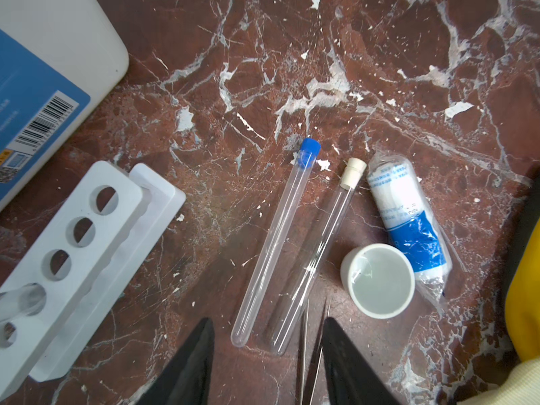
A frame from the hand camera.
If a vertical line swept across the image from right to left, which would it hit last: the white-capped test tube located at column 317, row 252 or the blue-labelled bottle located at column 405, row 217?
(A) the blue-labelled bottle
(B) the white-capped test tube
(B) the white-capped test tube
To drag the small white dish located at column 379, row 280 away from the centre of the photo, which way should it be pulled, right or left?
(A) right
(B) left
(A) right
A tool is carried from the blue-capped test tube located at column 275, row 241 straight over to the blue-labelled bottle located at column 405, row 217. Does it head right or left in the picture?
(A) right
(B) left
(A) right
